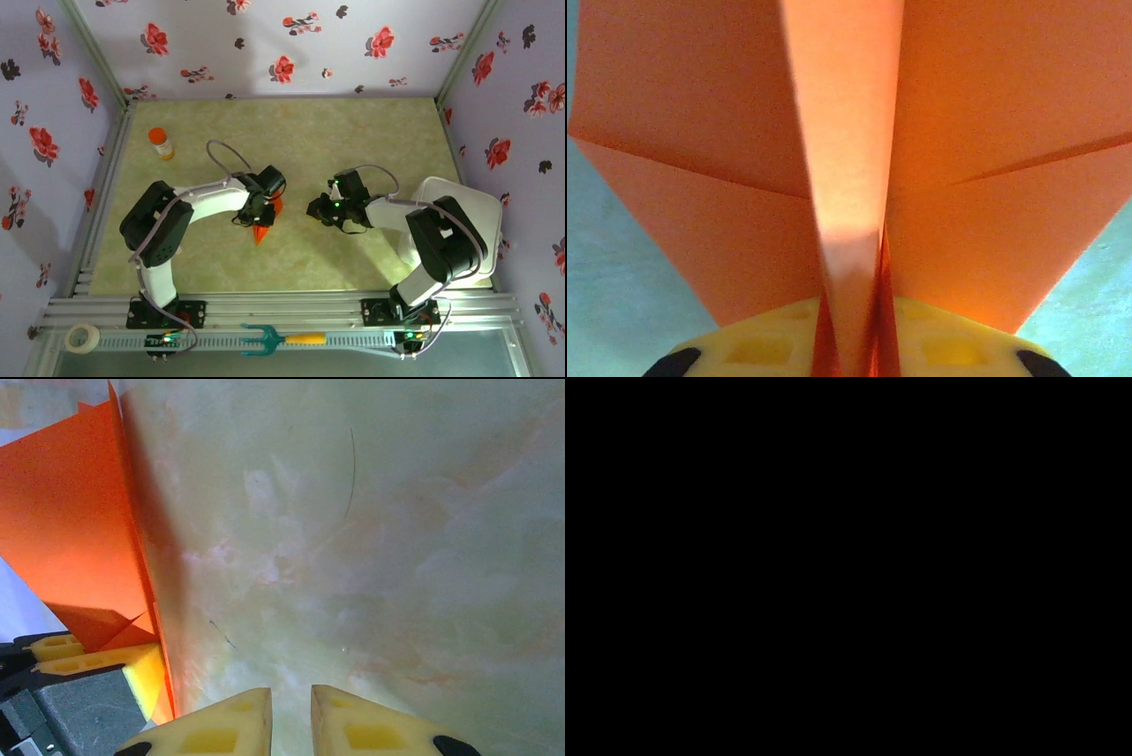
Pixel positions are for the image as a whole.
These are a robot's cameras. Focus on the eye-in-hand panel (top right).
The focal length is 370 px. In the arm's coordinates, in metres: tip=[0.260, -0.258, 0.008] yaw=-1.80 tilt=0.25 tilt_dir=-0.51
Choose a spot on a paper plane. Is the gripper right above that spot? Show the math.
Paper plane: at (721, 119)
Where the gripper would land: (856, 290)
Offset right in the picture ≈ -0.028 m
Offset up in the picture ≈ 0.045 m
Picture right, in the arm's axes = (cos(yaw), sin(yaw)) = (cos(-1.80), sin(-1.80)) = (-0.227, -0.974)
Picture up, in the arm's axes = (-sin(yaw), cos(yaw)) = (0.974, -0.227)
Move = offset right × picture right + offset up × picture up = -0.028 × (-0.227, -0.974) + 0.045 × (0.974, -0.227) = (0.050, 0.017) m
Target = tip + move = (0.260, -0.258) + (0.050, 0.017) = (0.310, -0.241) m
Distance to move = √(0.050² + 0.017²) = 0.053 m
Lined up (within 0.02 m)? 0.053 ≥ 0.02, so no
